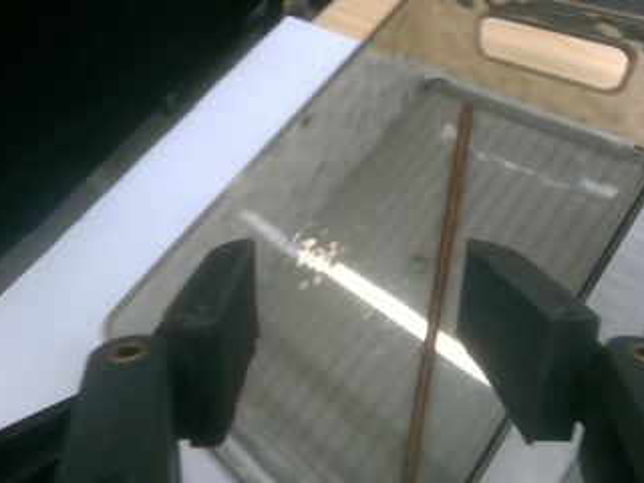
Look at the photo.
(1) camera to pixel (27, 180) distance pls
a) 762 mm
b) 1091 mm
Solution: b
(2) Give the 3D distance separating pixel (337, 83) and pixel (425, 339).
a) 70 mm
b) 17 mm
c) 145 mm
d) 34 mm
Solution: c
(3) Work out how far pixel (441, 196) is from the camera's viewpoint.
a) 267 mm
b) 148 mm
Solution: a
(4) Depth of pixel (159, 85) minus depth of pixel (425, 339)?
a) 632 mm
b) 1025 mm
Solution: b
